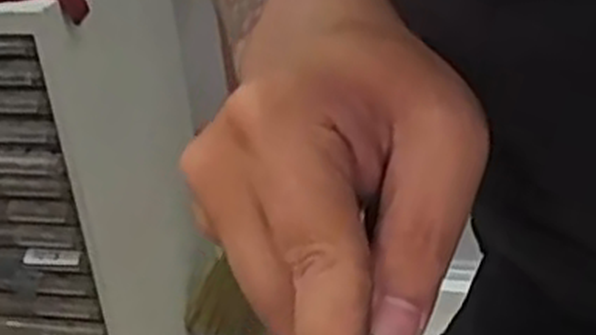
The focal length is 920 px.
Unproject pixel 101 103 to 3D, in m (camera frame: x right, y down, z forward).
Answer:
(-0.256, -0.083, 1.217)

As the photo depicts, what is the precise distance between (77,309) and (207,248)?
36.1 centimetres

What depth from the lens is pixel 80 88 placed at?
116.2 cm

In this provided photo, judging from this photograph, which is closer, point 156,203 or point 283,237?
point 283,237

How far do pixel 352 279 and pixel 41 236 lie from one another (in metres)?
1.121

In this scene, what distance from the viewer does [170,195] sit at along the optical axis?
147.5cm

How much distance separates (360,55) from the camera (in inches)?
9.45

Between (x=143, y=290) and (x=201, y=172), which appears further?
(x=143, y=290)

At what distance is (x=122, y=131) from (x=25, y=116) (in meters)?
0.145

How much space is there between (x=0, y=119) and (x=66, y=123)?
0.106 m

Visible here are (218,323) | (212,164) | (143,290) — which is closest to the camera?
(212,164)

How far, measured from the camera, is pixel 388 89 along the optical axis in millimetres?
237

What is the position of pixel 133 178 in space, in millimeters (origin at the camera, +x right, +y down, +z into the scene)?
(-240, 16, 1350)

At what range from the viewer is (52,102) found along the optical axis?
1.140 metres

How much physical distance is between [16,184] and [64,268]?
0.454ft

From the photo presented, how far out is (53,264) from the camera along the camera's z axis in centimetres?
128.1

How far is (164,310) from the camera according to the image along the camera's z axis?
4.903 ft

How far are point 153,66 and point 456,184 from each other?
3.901 ft

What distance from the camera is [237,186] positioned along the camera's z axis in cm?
23.4

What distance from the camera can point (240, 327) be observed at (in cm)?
162.2

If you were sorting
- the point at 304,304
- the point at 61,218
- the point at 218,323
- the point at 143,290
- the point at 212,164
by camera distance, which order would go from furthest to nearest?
the point at 218,323
the point at 143,290
the point at 61,218
the point at 212,164
the point at 304,304

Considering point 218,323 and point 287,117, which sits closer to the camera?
point 287,117

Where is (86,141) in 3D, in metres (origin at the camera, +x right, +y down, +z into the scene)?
(-0.272, -0.034, 1.195)
